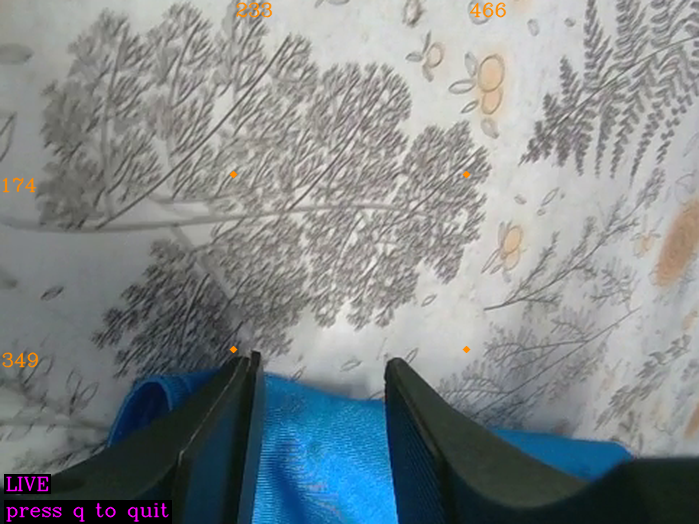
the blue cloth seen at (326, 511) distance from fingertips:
4.0cm
